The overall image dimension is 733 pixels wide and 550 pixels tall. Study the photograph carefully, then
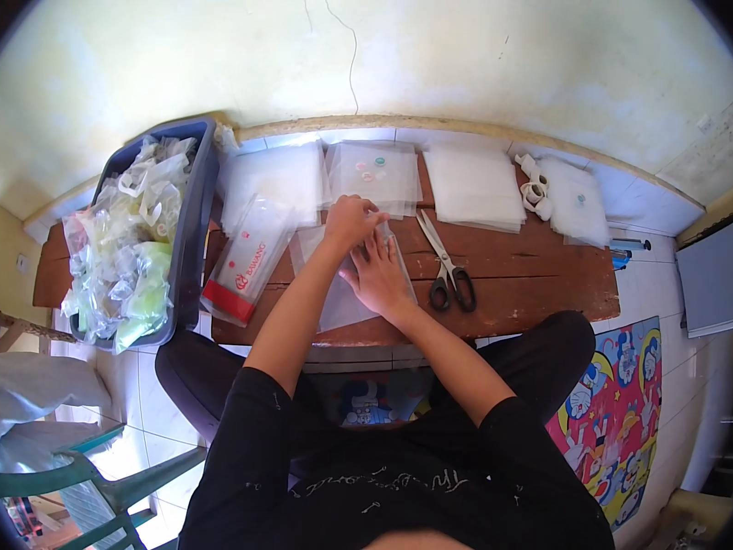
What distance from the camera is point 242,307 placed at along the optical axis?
493mm

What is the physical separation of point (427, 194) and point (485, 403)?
422mm

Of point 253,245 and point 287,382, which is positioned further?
point 253,245

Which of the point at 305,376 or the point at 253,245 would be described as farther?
the point at 305,376

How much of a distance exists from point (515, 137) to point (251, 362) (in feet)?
2.472

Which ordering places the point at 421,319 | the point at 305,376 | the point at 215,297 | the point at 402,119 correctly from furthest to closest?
the point at 305,376, the point at 402,119, the point at 215,297, the point at 421,319

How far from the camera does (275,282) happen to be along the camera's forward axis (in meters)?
0.516

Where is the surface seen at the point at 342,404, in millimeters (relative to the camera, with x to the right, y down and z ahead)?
(-66, 363, 730)

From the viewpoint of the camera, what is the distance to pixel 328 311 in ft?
1.728

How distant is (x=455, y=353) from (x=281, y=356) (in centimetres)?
23.9

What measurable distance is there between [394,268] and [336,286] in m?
0.123

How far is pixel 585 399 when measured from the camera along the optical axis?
722 millimetres

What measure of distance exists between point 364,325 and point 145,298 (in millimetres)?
384

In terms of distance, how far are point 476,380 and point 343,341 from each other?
0.813 ft

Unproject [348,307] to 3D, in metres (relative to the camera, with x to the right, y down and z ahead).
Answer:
(-0.035, 0.061, 0.527)

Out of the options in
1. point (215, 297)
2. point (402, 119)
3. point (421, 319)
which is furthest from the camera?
point (402, 119)

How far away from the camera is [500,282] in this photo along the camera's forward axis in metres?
0.529

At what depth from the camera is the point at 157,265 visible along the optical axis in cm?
35.7

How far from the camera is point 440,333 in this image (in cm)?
41.1

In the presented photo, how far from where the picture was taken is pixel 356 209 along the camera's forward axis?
463mm

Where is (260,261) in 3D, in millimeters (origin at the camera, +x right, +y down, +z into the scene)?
(-203, -26, 512)

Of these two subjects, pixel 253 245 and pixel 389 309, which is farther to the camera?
pixel 253 245

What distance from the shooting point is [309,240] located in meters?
0.551
